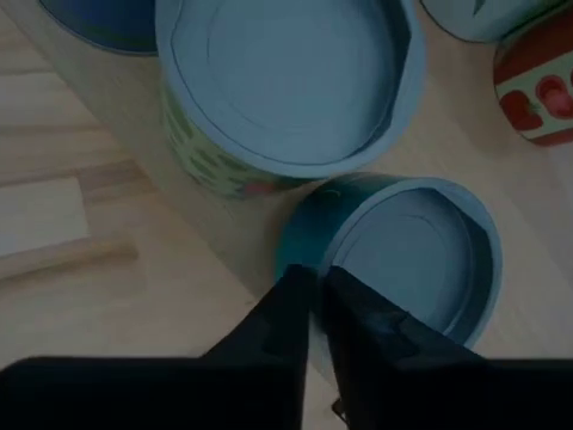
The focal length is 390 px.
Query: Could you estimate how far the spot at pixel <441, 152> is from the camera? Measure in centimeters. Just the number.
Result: 17.1
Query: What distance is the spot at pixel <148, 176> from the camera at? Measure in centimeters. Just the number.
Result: 13.2
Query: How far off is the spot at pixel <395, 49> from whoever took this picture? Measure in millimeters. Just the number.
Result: 97
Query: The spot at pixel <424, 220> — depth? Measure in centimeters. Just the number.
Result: 12.3
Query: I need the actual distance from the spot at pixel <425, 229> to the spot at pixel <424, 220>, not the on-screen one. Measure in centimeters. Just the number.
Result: 0.3
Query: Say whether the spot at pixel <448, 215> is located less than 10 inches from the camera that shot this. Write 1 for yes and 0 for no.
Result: 1
